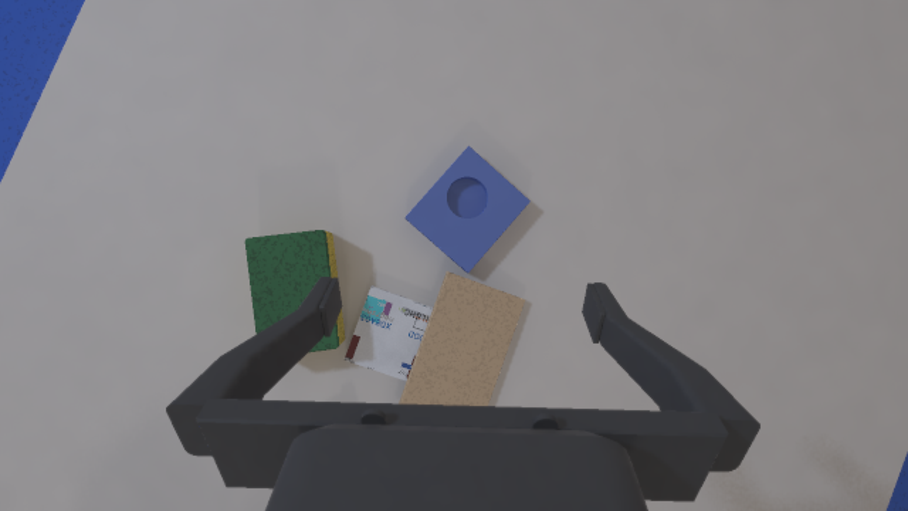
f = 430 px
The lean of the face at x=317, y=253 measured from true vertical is 90 degrees.
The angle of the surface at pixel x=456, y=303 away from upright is 82 degrees.
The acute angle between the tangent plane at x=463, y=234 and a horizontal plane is 0 degrees.
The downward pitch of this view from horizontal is 85 degrees.
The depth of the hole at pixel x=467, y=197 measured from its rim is 1.0 centimeters.
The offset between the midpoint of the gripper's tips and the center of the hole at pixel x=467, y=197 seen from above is 7.3 centimeters.
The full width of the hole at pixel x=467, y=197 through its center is 3.8 centimeters.
